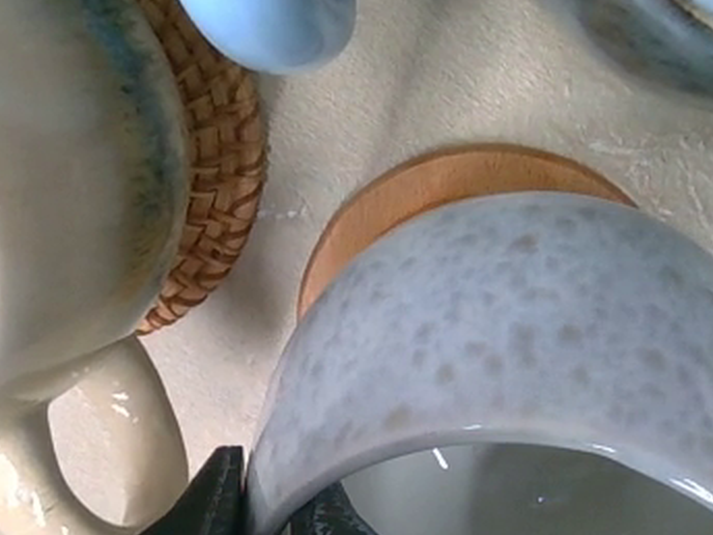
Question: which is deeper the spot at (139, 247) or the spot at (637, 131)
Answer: Of the spot at (139, 247) and the spot at (637, 131), the more distant from the viewpoint is the spot at (637, 131).

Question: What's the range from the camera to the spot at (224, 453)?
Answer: From the lens, the spot at (224, 453) is about 13.6 centimetres away.

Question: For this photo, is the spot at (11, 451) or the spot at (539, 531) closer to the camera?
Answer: Between the spot at (539, 531) and the spot at (11, 451), the nearer to the camera turns out to be the spot at (11, 451).

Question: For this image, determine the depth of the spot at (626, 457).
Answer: The spot at (626, 457) is at a depth of 9.3 centimetres.

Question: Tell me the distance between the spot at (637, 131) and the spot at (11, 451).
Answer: A string stretched from the spot at (637, 131) to the spot at (11, 451) would measure 14.1 centimetres.

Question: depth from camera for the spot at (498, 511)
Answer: The range from the camera to the spot at (498, 511) is 17.3 centimetres.

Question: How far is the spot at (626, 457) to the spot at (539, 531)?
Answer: The segment joining the spot at (626, 457) and the spot at (539, 531) has a length of 8.1 centimetres.

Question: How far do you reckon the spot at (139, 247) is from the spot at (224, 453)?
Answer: The vector from the spot at (139, 247) to the spot at (224, 453) has a length of 3.8 centimetres.

